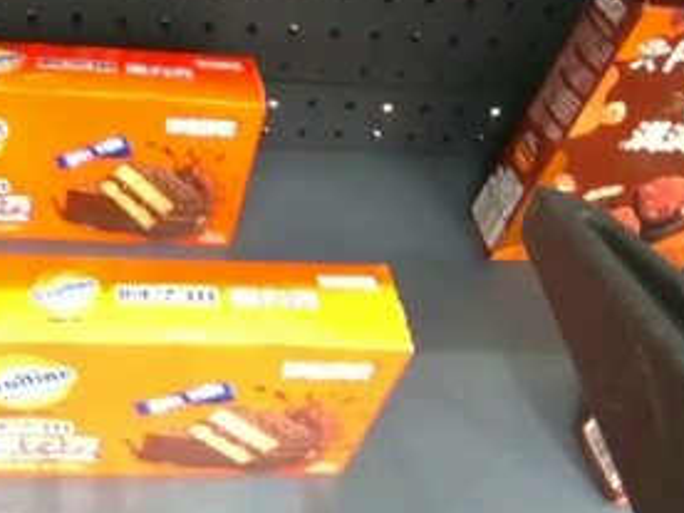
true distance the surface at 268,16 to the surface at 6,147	168 mm
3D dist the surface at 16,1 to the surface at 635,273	387 mm
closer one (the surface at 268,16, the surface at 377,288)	The surface at 377,288
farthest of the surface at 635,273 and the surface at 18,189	The surface at 18,189
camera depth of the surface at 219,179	421 mm
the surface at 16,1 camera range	408 mm
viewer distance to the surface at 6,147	377 mm
